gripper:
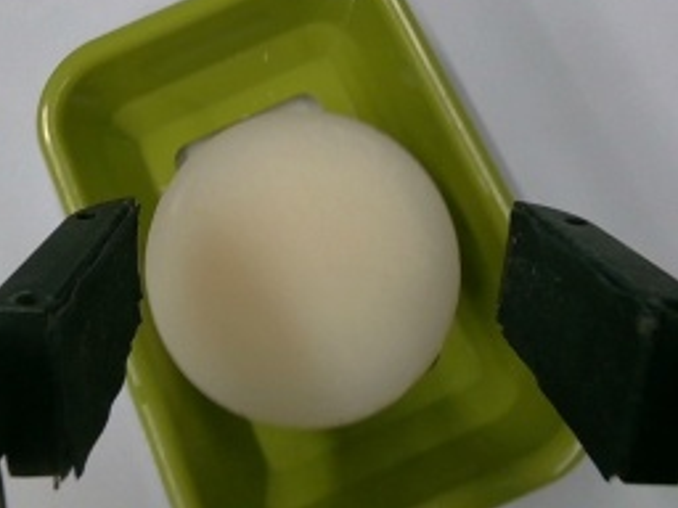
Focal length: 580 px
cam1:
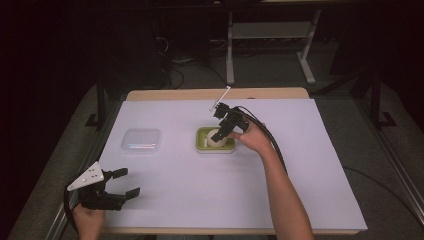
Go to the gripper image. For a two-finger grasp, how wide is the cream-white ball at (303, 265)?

6.4 centimetres

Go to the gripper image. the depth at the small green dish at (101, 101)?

14.5 centimetres

